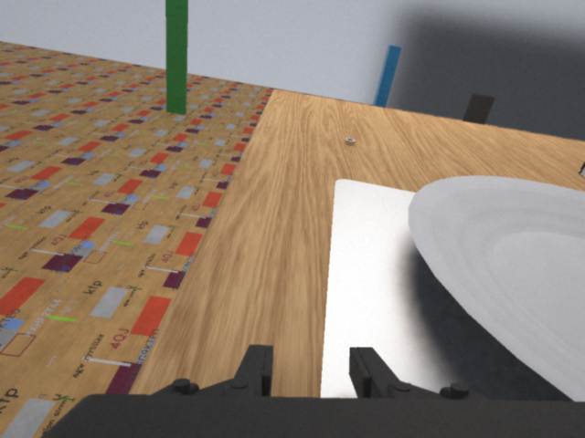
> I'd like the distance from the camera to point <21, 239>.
134.7 centimeters
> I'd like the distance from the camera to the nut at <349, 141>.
39.2 centimeters
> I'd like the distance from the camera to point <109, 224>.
151.5 centimeters
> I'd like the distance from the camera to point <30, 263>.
124.9 centimeters
